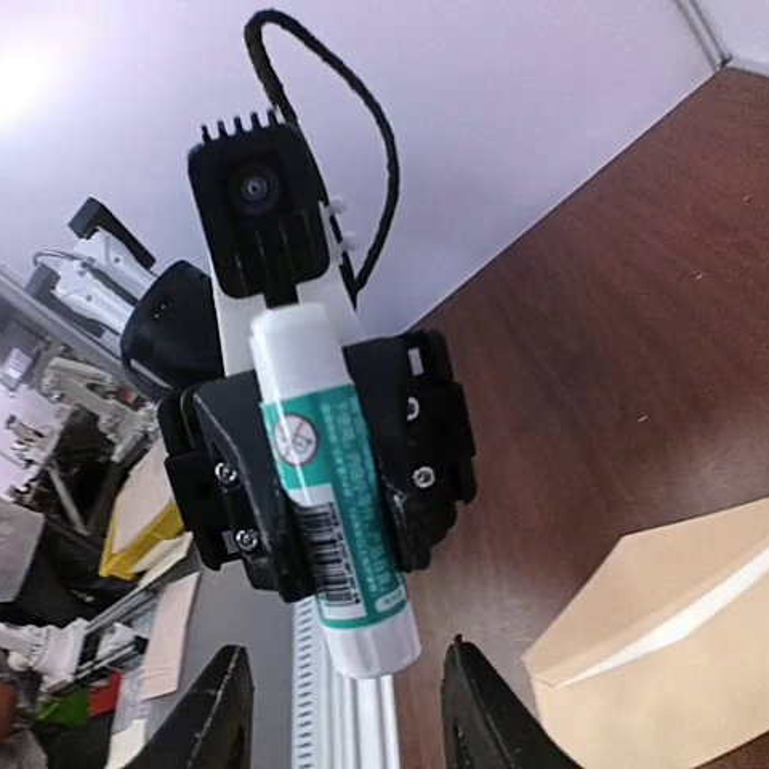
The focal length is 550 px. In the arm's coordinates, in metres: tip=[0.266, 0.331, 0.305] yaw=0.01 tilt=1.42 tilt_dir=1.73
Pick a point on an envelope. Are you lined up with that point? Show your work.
Envelope: pixel (702, 636)
Going straight down, the gripper lands at: (369, 680)
Error right in the picture ≈ 0.030 m
Error up in the picture ≈ 0.076 m
Picture right, in the arm's axes = (cos(yaw), sin(yaw)) = (cos(0.01), sin(0.01)) = (1.000, 0.010)
Picture up, in the arm's axes = (-sin(yaw), cos(yaw)) = (-0.010, 1.000)
Move = error right * picture right + error up * picture up = 0.030 * (1.000, 0.010) + 0.076 * (-0.010, 1.000) = (0.029, 0.076) m
Goal = tip + move = (0.266, 0.331) + (0.029, 0.076) = (0.295, 0.407) m
Distance to move = sqrt(0.029^2 + 0.076^2) = 0.081 m
Lined up (within 0.02 m)? 0.081 >= 0.02, so no
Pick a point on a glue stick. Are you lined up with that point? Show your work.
Glue stick: pixel (318, 431)
Going straight down, the gripper lands at: (369, 680)
Error right in the picture ≈ 0.019 m (measured in the arm's xy plane; from this camera angle, the point appears left of the landing spot)
Error up in the picture ≈ 0.032 m
Picture right, in the arm's axes = (cos(yaw), sin(yaw)) = (cos(0.01), sin(0.01)) = (1.000, 0.010)
Picture up, in the arm's axes = (-sin(yaw), cos(yaw)) = (-0.010, 1.000)
Move = error right * picture right + error up * picture up = 0.019 * (1.000, 0.010) + 0.032 * (-0.010, 1.000) = (0.019, 0.032) m
Goal = tip + move = (0.266, 0.331) + (0.019, 0.032) = (0.285, 0.363) m
Distance to move = sqrt(0.019^2 + 0.032^2) = 0.037 m
Lined up (within 0.02 m)? 0.037 >= 0.02, so no
